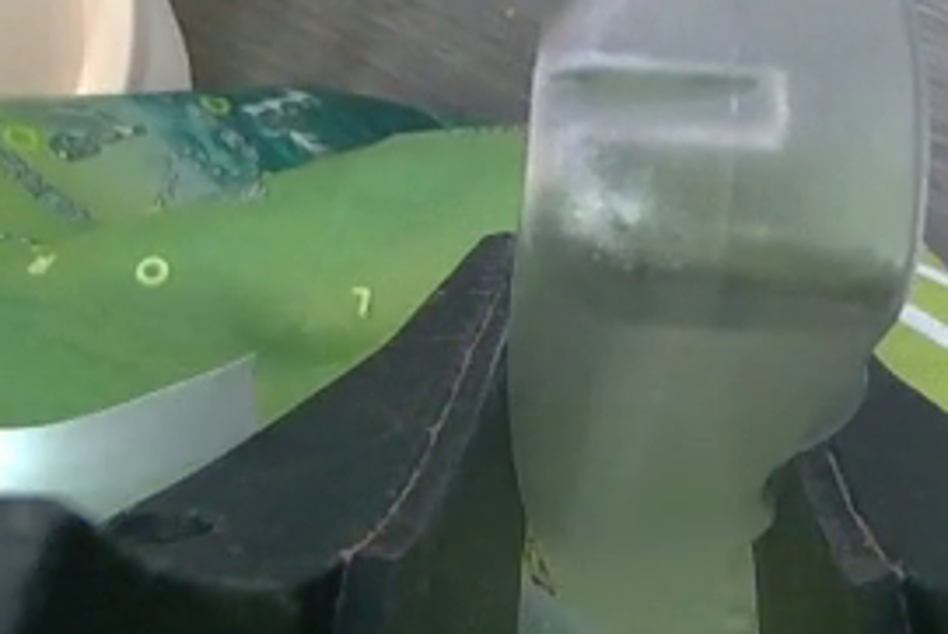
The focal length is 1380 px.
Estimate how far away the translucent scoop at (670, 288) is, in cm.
8.6
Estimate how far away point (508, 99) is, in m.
0.377
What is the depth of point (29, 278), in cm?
16.1
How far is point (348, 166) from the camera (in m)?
0.189
